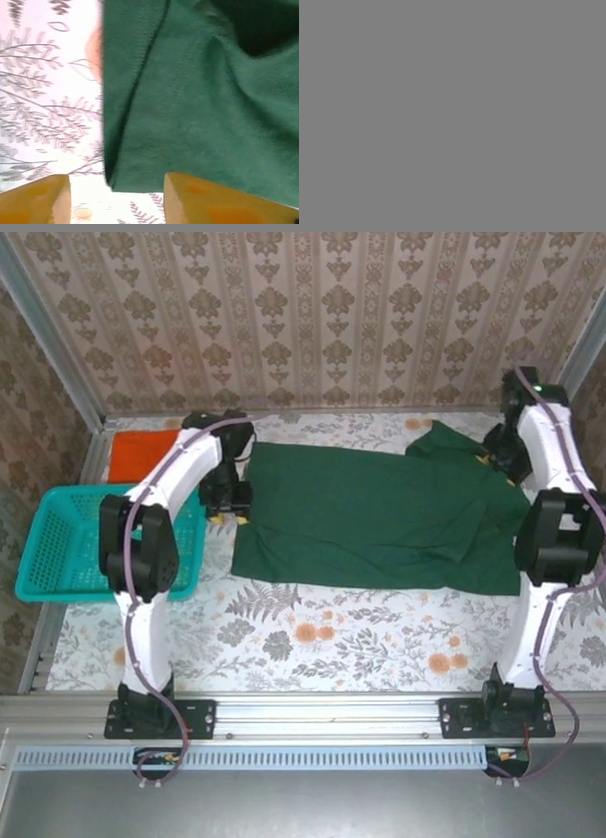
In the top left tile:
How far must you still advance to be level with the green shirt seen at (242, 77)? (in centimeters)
The green shirt seen at (242, 77) is 7.3 cm ahead.
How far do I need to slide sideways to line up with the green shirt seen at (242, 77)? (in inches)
Maybe 2.5 in right.
